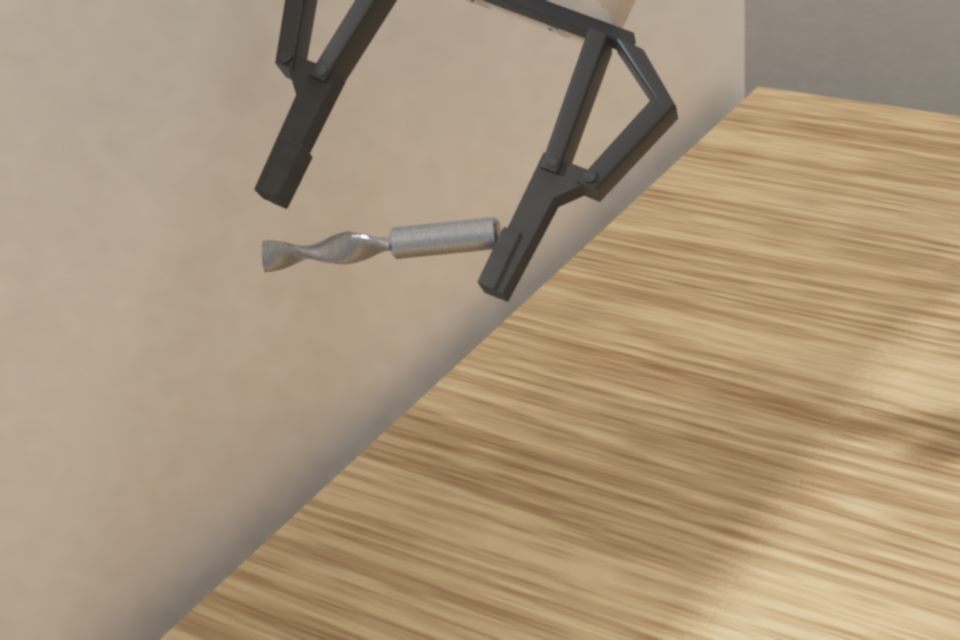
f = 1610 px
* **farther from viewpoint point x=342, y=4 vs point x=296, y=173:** Point x=342, y=4.
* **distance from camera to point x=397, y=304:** 77.4cm.
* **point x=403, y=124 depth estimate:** 74.6cm.
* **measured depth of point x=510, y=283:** 56.7cm.
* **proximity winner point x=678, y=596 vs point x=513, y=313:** Point x=678, y=596.
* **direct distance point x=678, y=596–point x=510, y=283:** 16.0cm.
